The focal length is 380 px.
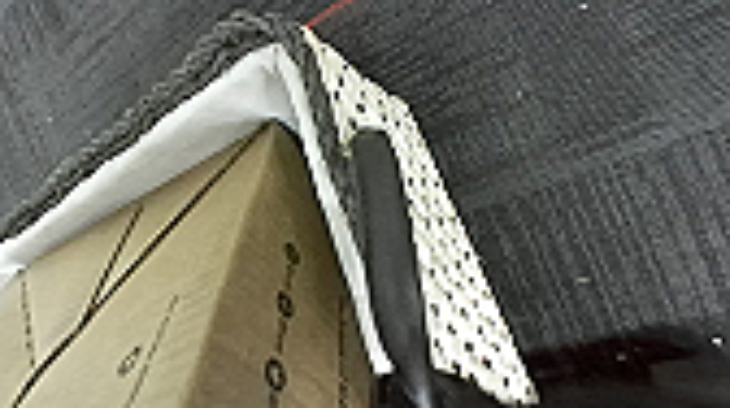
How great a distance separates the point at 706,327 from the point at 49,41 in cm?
86.9

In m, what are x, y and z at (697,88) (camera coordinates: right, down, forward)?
(0.264, -0.091, 0.289)

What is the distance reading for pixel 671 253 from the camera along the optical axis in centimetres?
31.3

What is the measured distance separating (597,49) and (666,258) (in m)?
0.183

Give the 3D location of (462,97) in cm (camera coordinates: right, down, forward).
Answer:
(10.3, -10.4, 35.9)

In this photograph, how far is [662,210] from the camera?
31.1cm

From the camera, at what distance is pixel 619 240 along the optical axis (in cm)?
32.7

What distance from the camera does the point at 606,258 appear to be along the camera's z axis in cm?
33.3

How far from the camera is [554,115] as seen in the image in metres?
0.331

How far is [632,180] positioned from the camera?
0.316 metres

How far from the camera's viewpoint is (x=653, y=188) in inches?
12.24

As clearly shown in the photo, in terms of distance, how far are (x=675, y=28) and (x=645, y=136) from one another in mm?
83

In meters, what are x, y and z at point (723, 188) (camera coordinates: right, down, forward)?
(0.288, -0.014, 0.293)

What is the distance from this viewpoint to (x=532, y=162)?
0.344 metres

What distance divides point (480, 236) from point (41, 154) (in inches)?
27.75

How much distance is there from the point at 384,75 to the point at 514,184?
0.166m

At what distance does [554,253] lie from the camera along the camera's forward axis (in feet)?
1.148

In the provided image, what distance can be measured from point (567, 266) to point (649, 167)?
10.7cm
